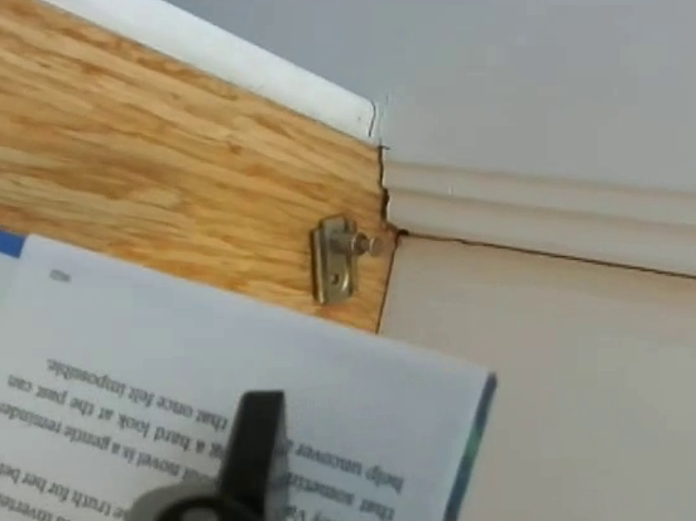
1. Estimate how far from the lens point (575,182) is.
34.7 centimetres from the camera.
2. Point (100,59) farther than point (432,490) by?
About 12.7 centimetres.
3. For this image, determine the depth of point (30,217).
27.3 centimetres.
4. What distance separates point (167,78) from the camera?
About 30.4 centimetres.
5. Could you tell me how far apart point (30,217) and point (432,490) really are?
That's roughly 16.6 centimetres.
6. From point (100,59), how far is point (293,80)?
roughly 9.0 centimetres
